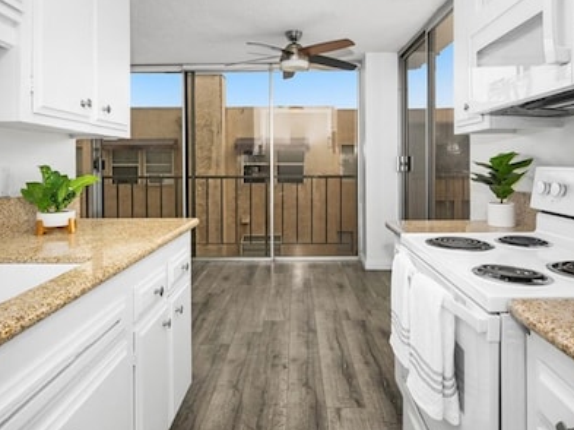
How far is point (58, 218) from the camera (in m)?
1.692
